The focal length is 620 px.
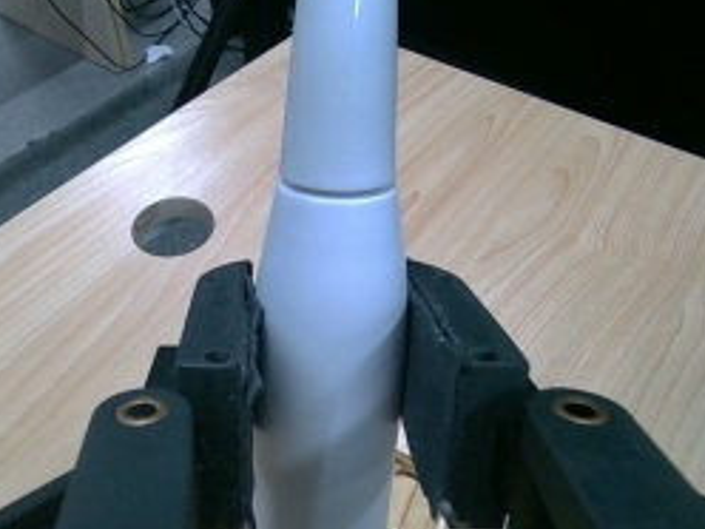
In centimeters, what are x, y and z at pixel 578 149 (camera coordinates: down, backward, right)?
(-7.3, -41.9, 14.1)

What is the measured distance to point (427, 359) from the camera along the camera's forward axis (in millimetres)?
88

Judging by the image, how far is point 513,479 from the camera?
0.257ft

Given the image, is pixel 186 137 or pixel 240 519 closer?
pixel 240 519

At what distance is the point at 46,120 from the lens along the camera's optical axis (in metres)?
1.29

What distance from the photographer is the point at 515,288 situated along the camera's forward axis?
1.111 feet

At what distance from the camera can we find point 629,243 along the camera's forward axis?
1.199ft

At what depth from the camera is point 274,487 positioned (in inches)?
3.87

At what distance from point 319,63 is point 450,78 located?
40.7 cm

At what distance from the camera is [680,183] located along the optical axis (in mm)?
401

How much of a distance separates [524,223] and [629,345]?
0.09 metres

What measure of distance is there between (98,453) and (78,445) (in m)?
0.23

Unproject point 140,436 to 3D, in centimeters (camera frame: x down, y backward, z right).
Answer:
(1.9, -6.3, -2.3)

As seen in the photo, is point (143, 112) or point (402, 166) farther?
point (143, 112)

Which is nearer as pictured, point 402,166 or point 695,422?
point 695,422

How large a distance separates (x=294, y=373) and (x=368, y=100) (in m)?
0.04

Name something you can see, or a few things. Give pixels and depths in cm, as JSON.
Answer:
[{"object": "toothbrush", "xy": [336, 291], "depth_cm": 8.8}]

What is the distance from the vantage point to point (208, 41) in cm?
121.5
